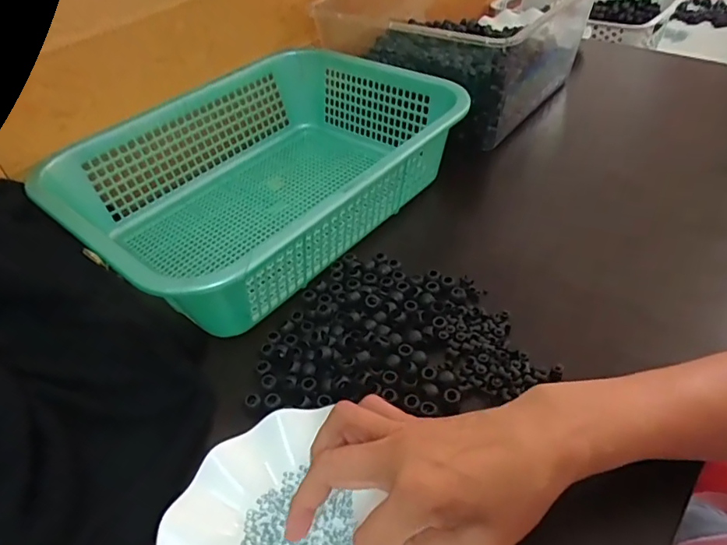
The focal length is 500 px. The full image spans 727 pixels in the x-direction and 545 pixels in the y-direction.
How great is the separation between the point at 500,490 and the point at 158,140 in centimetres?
50.6

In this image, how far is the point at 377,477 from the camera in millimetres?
264

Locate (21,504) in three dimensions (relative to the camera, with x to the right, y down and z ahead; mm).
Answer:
(-202, 137, 296)

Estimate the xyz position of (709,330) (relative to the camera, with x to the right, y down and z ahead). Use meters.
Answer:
(0.290, 0.049, 0.420)

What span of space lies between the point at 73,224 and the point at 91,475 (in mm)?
203

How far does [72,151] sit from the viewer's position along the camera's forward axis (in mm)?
496

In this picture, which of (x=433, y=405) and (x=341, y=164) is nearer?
(x=433, y=405)

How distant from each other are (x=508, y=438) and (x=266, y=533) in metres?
0.168

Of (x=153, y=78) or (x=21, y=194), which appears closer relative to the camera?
(x=21, y=194)

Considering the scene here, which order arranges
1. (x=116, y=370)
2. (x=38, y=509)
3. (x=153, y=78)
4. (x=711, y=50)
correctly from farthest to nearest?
(x=711, y=50), (x=153, y=78), (x=116, y=370), (x=38, y=509)

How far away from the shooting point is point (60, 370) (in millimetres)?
346

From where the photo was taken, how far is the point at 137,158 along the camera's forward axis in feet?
1.814

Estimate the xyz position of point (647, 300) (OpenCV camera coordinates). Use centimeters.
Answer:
(25.7, 2.5, 45.2)

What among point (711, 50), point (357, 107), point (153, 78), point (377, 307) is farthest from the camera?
point (711, 50)

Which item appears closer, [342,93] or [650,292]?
[650,292]

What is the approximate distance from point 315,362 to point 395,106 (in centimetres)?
33.8

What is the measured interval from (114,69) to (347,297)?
13.72 inches

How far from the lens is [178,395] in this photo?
1.255 feet

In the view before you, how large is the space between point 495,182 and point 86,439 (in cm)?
49.6

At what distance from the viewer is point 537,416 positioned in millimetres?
273

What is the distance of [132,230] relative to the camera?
1.784 feet

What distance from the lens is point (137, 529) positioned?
329 mm

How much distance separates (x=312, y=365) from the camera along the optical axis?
400 millimetres
